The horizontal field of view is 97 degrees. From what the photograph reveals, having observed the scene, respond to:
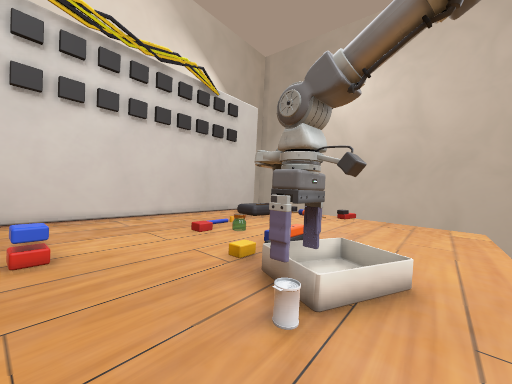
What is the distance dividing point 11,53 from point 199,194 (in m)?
0.87

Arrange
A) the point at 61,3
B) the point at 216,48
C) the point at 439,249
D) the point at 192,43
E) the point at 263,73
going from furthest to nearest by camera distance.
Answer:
the point at 263,73 > the point at 216,48 > the point at 192,43 > the point at 61,3 > the point at 439,249

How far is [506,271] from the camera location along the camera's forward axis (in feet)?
1.74

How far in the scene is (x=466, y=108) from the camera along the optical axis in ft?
5.56

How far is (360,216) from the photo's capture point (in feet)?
7.08

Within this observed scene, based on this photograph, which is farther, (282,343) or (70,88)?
(70,88)

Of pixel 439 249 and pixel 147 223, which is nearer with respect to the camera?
pixel 439 249

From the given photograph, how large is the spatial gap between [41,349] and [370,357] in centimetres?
33.0

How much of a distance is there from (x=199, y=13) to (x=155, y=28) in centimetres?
54.3

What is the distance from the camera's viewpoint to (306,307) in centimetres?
32.6

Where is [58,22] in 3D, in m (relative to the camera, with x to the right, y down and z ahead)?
(-0.695, -0.596, 0.798)

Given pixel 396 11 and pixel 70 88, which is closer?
pixel 396 11

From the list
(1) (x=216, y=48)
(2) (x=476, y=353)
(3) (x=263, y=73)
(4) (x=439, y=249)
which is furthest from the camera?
(3) (x=263, y=73)

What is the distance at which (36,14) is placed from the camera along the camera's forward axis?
755mm

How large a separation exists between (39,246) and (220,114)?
1134mm

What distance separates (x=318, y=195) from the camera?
373mm

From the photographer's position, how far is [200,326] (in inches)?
10.66

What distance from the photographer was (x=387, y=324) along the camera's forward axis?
294mm

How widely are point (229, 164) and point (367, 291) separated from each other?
122.2 centimetres

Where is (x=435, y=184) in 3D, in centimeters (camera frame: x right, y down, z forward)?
(142.9, -6.0, 180.6)

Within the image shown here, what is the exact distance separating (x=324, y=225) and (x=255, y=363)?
0.90 m

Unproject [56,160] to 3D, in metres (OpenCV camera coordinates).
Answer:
(-0.717, -0.113, 0.815)

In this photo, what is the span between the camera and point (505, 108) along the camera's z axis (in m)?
1.57
